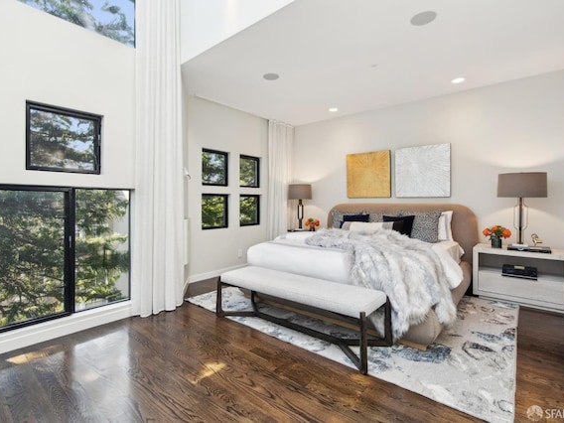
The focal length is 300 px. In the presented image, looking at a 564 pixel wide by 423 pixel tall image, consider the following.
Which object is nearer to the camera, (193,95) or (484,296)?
(484,296)

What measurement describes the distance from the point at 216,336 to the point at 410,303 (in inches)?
66.3

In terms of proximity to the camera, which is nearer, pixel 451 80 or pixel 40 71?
pixel 40 71

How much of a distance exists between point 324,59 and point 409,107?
2120mm

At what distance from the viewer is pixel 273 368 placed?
219 centimetres

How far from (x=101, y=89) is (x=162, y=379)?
2737 mm

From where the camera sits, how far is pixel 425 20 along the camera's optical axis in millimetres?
2649

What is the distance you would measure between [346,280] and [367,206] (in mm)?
2645

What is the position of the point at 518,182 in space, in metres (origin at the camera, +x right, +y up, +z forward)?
(2.70, 0.33, 3.51)

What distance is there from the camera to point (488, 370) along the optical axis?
2147 mm

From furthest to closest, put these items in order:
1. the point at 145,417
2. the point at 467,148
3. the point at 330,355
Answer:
the point at 467,148 > the point at 330,355 > the point at 145,417

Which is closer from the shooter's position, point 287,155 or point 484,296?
point 484,296

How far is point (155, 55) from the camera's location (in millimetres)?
3290

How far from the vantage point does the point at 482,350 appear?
2453 millimetres

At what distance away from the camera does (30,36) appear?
2529 mm

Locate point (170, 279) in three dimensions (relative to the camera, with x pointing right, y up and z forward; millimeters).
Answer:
(-1257, -764, 3375)

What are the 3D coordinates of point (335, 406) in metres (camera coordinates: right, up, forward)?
(0.31, -1.14, 1.78)

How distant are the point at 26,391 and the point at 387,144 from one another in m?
5.12

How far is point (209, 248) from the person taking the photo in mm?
4762

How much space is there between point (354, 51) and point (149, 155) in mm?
2448

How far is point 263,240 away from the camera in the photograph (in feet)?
18.7

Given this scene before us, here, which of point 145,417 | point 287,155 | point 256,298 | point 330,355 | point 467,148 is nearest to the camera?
point 145,417

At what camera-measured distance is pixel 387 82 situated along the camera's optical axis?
13.1ft
